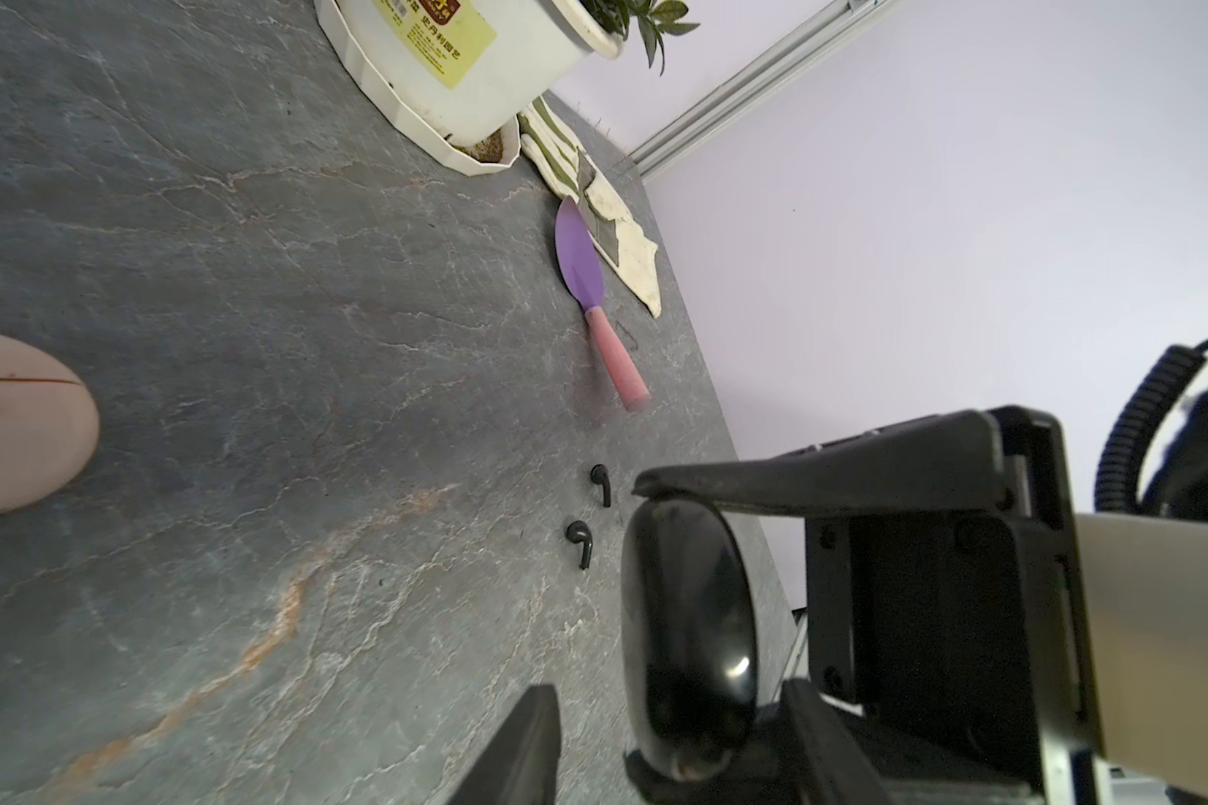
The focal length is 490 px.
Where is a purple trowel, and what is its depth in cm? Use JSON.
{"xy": [580, 263], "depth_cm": 48.1}
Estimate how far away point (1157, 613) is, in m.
0.101
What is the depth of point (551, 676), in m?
0.296
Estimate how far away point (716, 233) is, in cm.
78.5
